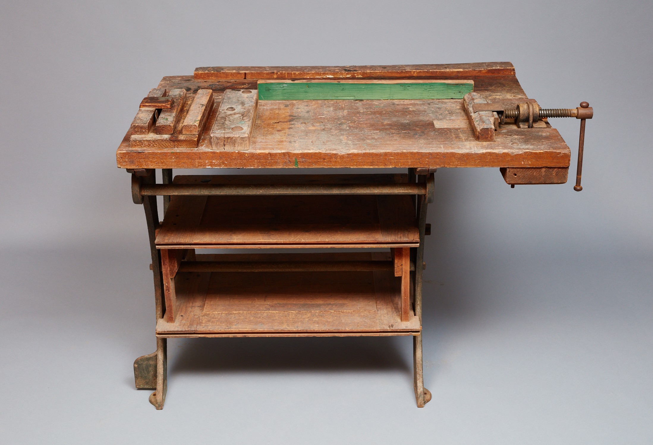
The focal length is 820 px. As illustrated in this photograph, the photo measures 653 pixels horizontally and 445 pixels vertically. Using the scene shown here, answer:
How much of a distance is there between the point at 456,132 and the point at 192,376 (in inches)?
69.4

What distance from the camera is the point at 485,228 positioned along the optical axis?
5.17 metres

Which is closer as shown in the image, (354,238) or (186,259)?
(354,238)

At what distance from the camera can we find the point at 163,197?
4266 mm

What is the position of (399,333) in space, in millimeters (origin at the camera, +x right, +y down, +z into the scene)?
(327, 500, 3715)

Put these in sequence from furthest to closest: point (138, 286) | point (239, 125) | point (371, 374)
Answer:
point (138, 286)
point (371, 374)
point (239, 125)

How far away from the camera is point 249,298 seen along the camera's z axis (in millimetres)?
3973

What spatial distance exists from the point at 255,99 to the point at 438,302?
169 cm

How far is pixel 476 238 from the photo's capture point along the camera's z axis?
5.12 meters

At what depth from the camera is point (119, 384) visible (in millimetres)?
3961

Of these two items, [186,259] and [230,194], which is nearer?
[230,194]

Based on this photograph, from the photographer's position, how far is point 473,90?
3.80m

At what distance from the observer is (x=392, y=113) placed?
11.7 ft

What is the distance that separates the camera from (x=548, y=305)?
4.53 metres

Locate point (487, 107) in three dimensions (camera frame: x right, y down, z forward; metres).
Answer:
(0.68, -0.49, 3.48)

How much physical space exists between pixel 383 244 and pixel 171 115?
1.02 metres

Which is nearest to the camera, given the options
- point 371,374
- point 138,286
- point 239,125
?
point 239,125

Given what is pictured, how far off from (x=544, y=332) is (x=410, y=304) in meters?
0.79

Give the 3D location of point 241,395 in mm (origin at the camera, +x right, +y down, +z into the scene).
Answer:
(-402, 818, 3883)

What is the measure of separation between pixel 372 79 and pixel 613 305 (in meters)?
1.84

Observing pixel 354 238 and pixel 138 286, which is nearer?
pixel 354 238

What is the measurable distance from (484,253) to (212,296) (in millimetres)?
1852

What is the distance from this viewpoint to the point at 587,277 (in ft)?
15.5
